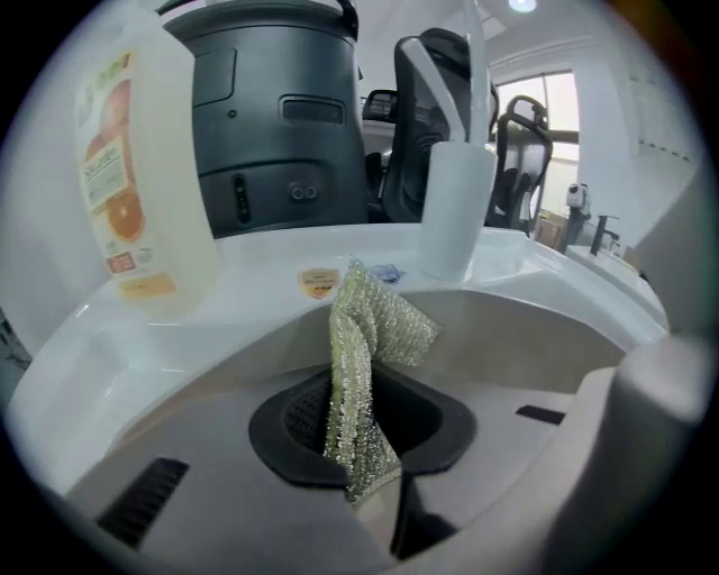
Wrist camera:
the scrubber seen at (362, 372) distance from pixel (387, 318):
0.04 m
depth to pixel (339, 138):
0.27 m
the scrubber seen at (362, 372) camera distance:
0.08 m
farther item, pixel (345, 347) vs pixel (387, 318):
pixel (387, 318)
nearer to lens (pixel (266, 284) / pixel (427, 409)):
pixel (427, 409)
